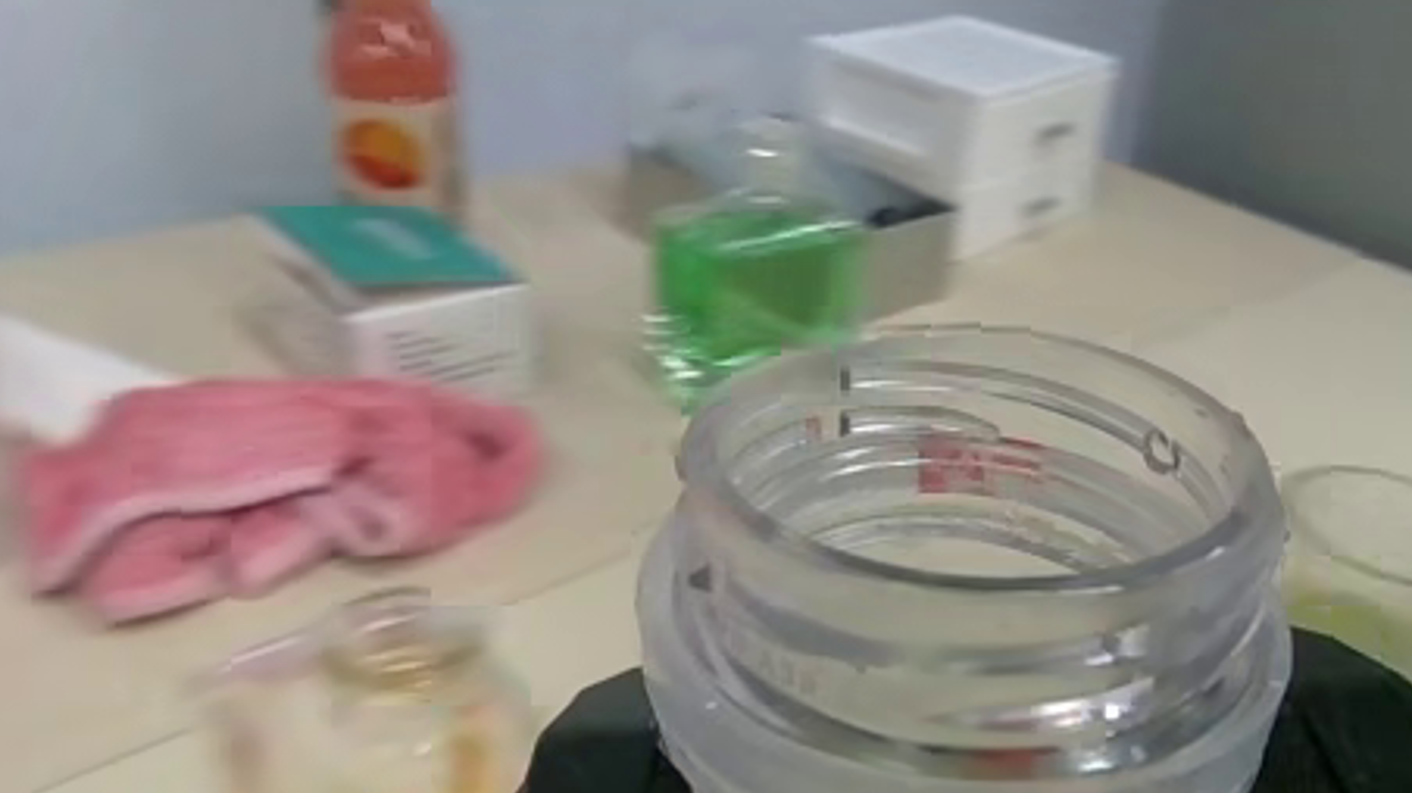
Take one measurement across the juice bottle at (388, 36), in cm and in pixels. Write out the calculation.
Actual span ~ 5.9 cm
Edges: (327, 41), (448, 32)
Span in pixels = sqrt((448 - 327)**2 + (41 - 32)**2) = 121 px
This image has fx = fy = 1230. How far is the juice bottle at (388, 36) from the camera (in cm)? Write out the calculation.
Distance from the camera = focal length * actual span / span in pixels = 1230 * 5.9 / 121 = 60.0 cm
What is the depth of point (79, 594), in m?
0.434
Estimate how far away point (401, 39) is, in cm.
56.3
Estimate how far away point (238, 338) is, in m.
0.619
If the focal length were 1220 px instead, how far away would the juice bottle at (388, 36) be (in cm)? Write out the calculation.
Distance from the camera = focal length * actual span / span in pixels = 1220 * 5.9 / 121 = 59.5 cm
